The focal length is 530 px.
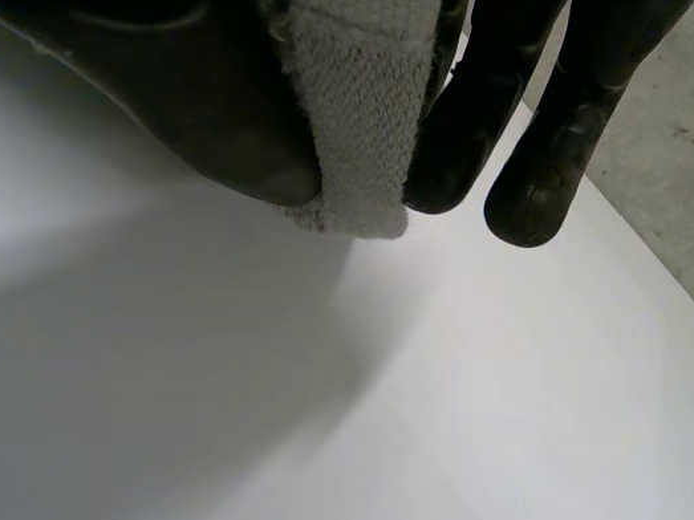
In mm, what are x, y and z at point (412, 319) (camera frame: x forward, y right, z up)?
(218, 27, -25)

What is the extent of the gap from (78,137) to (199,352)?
0.267 feet

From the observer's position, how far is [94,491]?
0.368 feet

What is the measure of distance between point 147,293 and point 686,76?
61.8 centimetres

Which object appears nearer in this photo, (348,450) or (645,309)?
(348,450)

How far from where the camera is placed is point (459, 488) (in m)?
0.178

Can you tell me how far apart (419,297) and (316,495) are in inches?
4.28

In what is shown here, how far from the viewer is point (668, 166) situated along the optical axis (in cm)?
58.3

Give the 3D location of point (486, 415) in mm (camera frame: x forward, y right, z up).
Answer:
(211, 56, -63)

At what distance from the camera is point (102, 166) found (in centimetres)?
16.6

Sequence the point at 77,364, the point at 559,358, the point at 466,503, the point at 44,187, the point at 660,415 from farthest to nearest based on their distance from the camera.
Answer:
the point at 660,415 → the point at 559,358 → the point at 466,503 → the point at 44,187 → the point at 77,364

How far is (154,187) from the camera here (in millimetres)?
173

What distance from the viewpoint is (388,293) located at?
0.220m

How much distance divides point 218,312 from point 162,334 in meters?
0.021

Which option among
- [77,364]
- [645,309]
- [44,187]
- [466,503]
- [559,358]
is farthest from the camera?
[645,309]

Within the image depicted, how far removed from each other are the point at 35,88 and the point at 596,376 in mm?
306

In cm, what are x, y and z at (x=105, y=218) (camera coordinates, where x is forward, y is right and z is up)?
(15.4, -7.1, 1.2)

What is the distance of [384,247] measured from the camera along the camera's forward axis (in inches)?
9.45

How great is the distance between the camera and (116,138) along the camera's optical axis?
0.583 feet

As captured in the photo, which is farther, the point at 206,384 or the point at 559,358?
the point at 559,358

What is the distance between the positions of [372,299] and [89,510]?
0.124m

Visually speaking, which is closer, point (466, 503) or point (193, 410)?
point (193, 410)

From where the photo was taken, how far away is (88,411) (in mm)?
120
